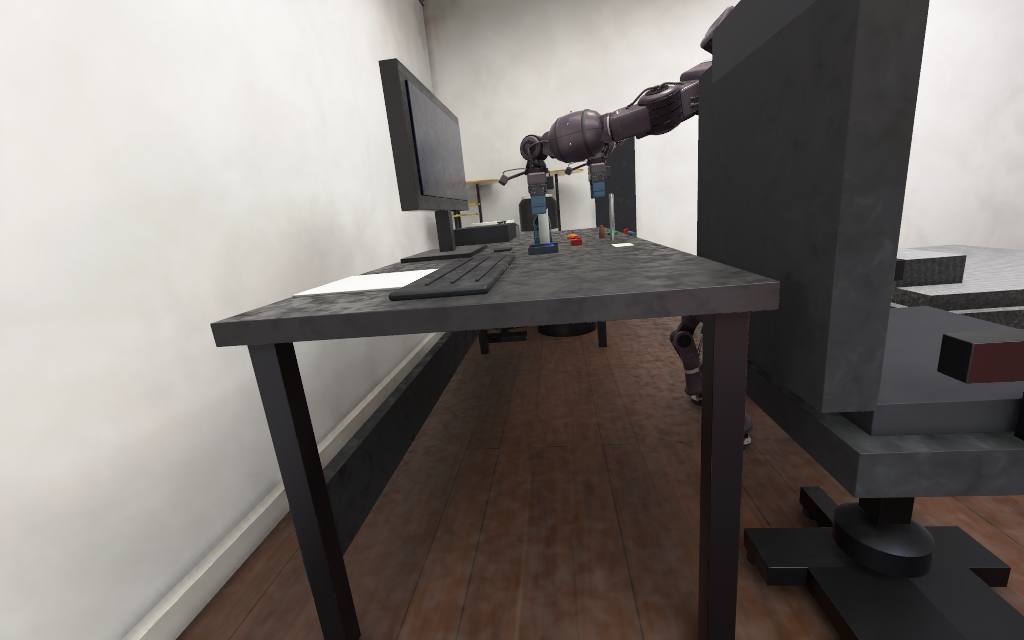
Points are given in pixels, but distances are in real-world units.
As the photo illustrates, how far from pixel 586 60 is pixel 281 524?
3.737 metres

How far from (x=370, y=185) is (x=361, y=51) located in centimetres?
71.9

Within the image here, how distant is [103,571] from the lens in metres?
0.849

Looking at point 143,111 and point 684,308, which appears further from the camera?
point 143,111

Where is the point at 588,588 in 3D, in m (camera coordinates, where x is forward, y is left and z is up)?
(0.975, -0.179, -0.628)

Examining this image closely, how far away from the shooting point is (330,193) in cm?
181.8

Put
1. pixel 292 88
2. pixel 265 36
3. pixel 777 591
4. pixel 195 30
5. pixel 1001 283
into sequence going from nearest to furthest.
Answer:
pixel 777 591 → pixel 195 30 → pixel 265 36 → pixel 292 88 → pixel 1001 283

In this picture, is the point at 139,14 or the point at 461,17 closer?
the point at 139,14

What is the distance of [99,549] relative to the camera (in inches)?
33.24

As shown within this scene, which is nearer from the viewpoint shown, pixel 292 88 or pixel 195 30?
pixel 195 30

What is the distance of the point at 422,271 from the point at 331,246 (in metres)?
0.957

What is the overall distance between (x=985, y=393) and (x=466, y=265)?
90.0 centimetres

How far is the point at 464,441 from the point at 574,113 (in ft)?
4.056

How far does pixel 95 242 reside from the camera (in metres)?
0.876

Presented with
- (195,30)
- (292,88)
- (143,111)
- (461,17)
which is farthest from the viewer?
(461,17)

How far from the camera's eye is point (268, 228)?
1.408 m

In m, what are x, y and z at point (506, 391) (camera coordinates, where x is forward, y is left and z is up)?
(2.115, 0.028, -0.363)

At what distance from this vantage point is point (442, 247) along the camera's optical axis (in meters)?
1.523

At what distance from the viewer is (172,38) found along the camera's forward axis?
1.092 m

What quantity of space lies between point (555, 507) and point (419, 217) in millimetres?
2320

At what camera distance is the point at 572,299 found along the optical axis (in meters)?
0.595

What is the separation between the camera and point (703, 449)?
0.715 meters

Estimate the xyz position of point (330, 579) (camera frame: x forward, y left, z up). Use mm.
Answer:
(822, 358, -512)
